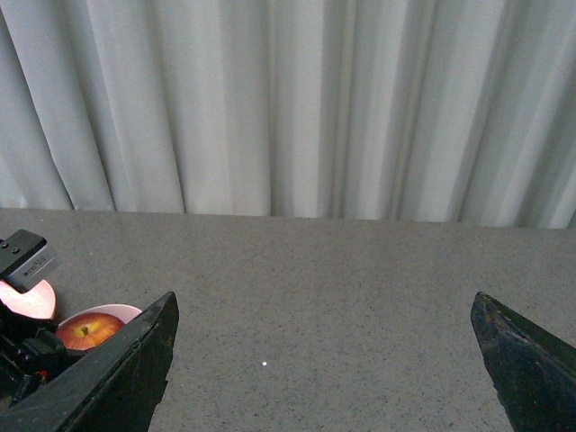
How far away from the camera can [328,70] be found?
0.576 meters

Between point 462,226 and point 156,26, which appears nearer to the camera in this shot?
point 156,26

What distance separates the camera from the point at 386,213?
731mm

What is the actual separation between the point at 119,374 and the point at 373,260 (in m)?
0.545

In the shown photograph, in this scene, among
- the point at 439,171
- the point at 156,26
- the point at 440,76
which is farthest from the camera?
the point at 439,171

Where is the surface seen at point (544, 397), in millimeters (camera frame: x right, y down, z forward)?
(54, 37, 75)

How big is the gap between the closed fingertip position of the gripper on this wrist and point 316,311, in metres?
0.399

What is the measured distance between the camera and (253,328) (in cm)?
46.2

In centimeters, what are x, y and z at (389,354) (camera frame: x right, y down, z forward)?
(12.0, 16.0, 42.7)

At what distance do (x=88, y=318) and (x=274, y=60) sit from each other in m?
0.464

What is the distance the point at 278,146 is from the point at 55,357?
1.589 feet

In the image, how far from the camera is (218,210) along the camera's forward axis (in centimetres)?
71.7

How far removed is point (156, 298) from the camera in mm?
509

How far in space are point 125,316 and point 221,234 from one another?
0.253 metres

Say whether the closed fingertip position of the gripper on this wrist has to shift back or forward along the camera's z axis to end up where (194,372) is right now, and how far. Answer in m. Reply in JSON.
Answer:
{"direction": "forward", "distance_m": 0.306}

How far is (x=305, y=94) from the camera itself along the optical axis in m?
0.597

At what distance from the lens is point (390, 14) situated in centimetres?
53.8

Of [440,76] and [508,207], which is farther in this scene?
[508,207]

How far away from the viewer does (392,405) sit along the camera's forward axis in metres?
0.372

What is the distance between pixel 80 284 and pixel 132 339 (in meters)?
0.542

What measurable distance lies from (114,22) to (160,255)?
0.358m

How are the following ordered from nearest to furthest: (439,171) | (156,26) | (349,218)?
(156,26)
(439,171)
(349,218)

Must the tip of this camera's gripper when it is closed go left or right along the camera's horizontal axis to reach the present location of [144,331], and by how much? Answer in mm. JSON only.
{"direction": "left", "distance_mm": 40}

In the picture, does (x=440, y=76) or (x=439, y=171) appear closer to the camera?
(x=440, y=76)

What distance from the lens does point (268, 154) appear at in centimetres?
66.7

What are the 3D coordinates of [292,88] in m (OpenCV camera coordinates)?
(0.006, -0.222, 0.602)

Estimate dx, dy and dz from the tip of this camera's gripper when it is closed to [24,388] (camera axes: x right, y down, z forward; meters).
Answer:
(-0.215, 0.110, 0.179)
